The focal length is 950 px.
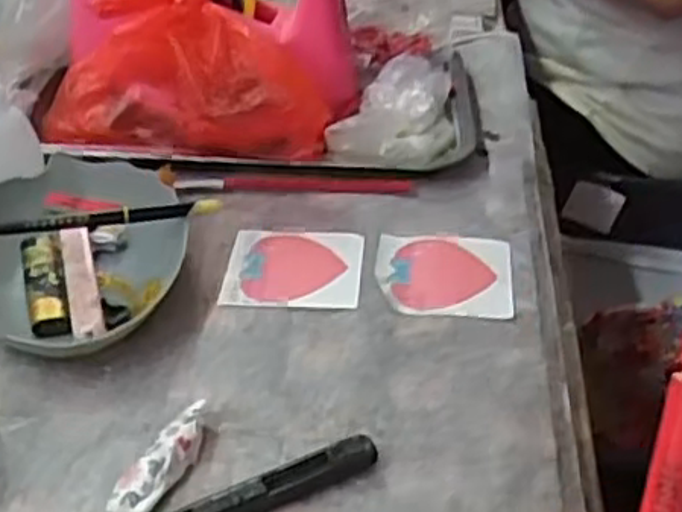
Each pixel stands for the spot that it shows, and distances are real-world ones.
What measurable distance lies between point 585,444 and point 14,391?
0.265 metres

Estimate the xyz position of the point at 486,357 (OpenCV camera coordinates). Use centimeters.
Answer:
(7.0, 4.9, 46.3)

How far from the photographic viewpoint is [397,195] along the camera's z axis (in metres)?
0.583

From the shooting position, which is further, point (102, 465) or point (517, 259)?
point (517, 259)

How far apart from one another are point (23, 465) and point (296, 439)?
0.118 m

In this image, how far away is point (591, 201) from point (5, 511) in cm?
76.7

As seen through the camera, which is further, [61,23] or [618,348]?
[618,348]

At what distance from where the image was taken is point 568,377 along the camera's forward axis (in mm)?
470

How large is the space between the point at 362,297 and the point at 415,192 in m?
0.112

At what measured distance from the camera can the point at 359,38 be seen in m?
0.691

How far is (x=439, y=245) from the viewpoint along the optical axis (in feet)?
1.793

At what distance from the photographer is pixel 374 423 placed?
16.75 inches

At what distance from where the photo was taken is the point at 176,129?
0.597m

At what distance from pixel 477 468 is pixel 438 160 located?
0.249 metres

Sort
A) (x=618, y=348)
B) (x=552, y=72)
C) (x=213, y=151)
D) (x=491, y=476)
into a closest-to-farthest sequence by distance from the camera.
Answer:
1. (x=491, y=476)
2. (x=213, y=151)
3. (x=618, y=348)
4. (x=552, y=72)

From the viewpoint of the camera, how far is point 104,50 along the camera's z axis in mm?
585

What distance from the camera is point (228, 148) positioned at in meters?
0.579

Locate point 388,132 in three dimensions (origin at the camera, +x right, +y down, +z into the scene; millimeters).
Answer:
(30, -78, 605)

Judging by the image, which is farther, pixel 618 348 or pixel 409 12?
pixel 618 348

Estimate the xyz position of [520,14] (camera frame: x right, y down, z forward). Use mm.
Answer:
(216, -292, 1166)

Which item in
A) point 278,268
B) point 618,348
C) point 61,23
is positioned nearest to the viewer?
point 278,268

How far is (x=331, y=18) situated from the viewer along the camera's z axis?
651 millimetres

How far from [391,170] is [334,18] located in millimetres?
136
